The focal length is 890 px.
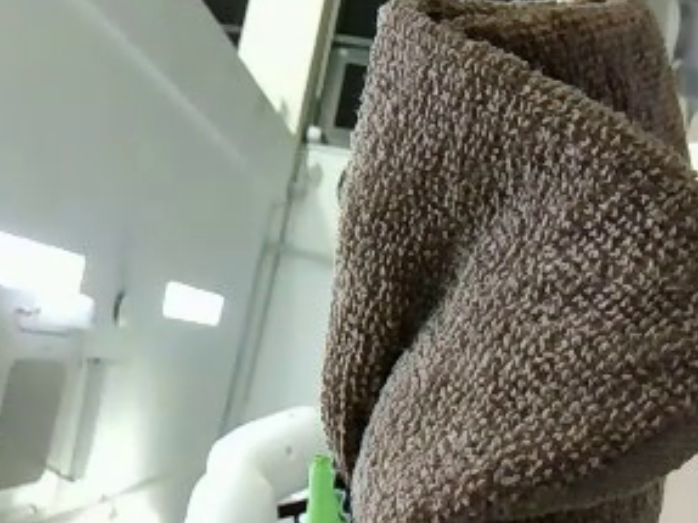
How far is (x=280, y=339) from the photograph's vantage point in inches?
239.77

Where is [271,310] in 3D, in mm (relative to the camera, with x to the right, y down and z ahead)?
(-532, 337, 6121)

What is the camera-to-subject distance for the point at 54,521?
3491 millimetres

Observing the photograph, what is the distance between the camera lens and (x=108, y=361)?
378.1cm

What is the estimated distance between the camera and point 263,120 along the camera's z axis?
5.564 metres

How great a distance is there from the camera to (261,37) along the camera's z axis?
6.437m

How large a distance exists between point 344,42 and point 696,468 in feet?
19.887

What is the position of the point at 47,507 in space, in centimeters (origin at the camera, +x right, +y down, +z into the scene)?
(-121.3, 102.0, 339.9)

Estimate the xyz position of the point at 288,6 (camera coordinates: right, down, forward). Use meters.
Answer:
(-0.420, -1.904, 6.434)

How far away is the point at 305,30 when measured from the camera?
6.413 meters

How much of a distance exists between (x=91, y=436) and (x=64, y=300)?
656mm

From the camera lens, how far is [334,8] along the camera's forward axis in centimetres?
657.7

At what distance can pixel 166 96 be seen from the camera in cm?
397.7

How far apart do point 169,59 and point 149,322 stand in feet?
4.126

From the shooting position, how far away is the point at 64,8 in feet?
9.632
